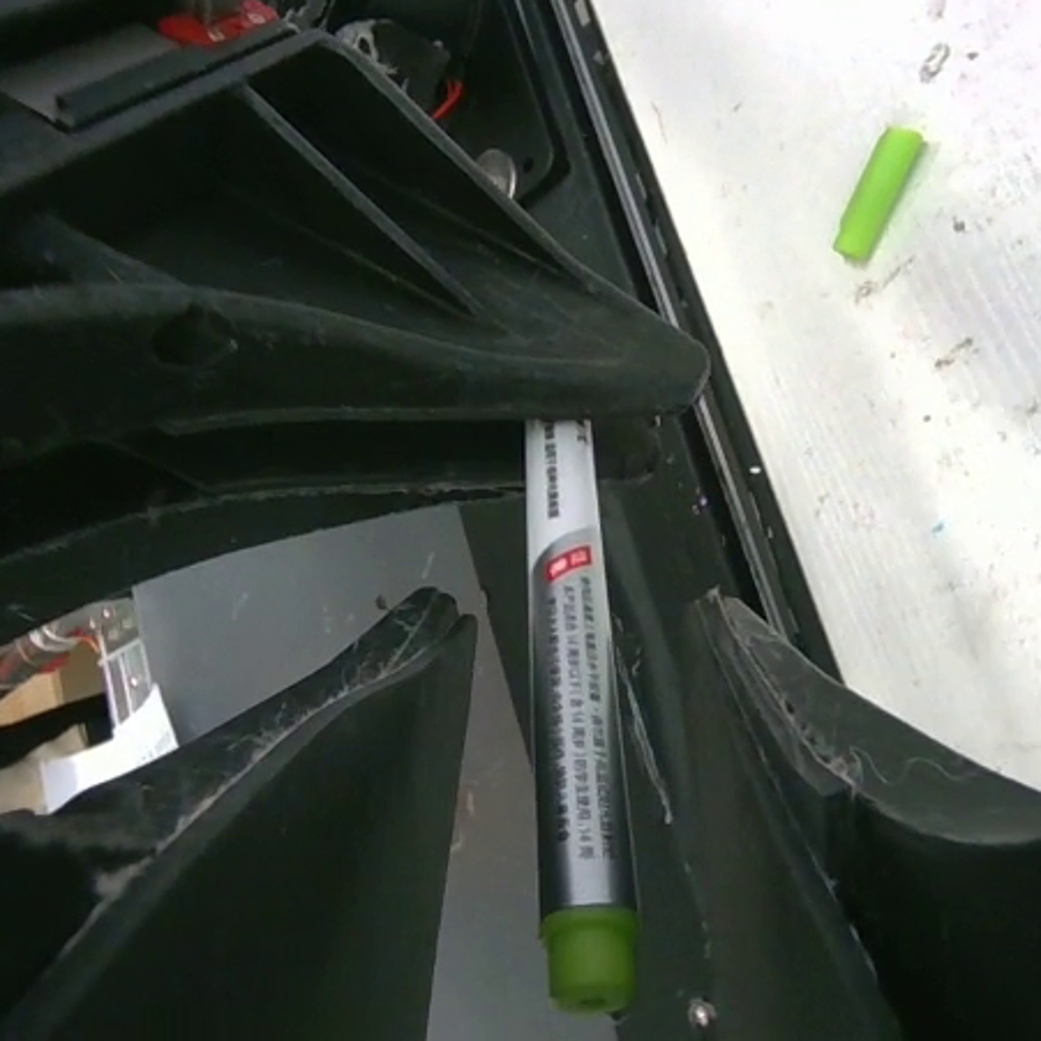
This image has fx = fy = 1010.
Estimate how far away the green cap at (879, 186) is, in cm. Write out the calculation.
Physical size ≈ 4.2 cm
Endpoints: (847, 257), (906, 130)
Apparent size = √((906 − 847)² + (257 − 130)²) = 140 px
Distance from the camera = focal length × physical size / apparent size = 1010 × 4.2 / 140 = 30.3 cm
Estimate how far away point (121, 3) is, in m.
0.129
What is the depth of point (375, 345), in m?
0.125
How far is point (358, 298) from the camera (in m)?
0.135
